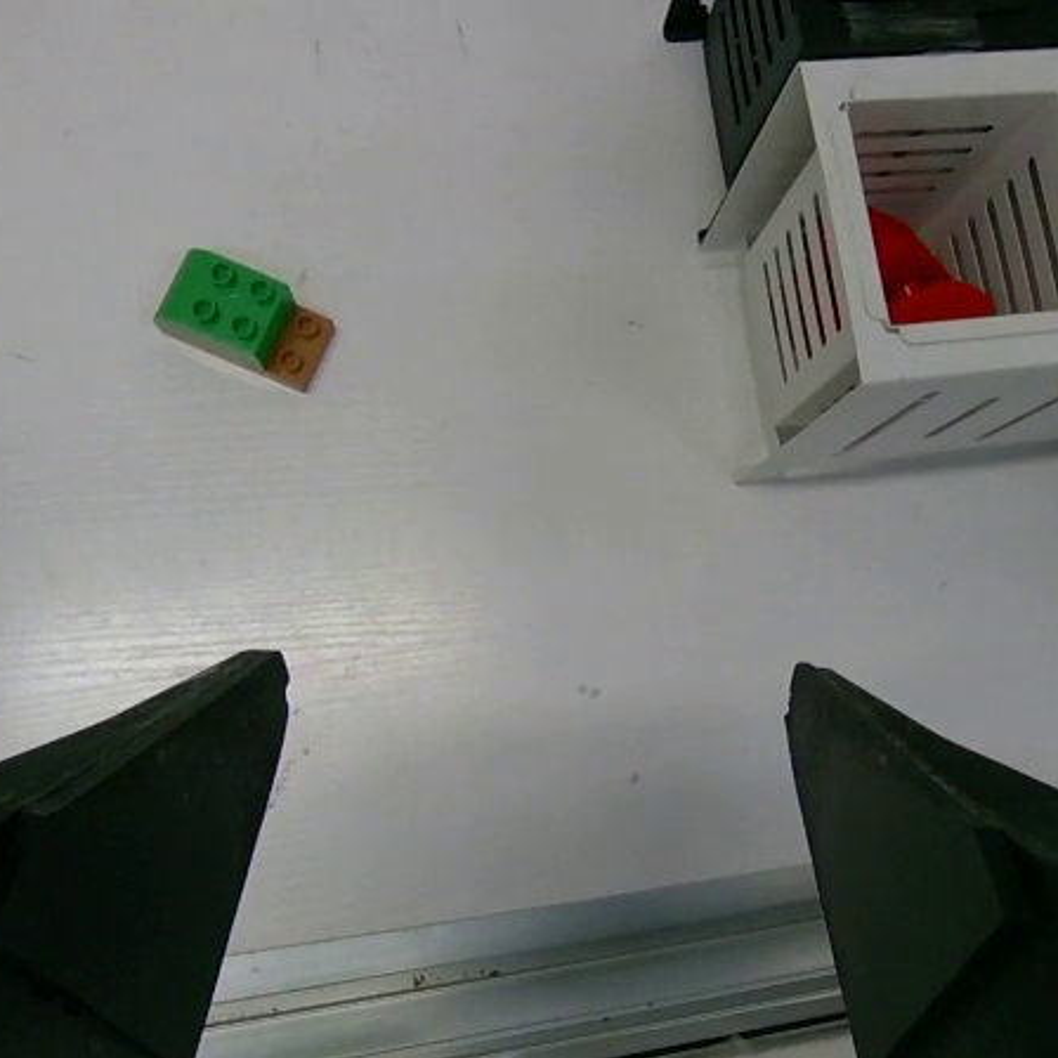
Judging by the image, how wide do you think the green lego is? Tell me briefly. It's about 4.5 cm across.
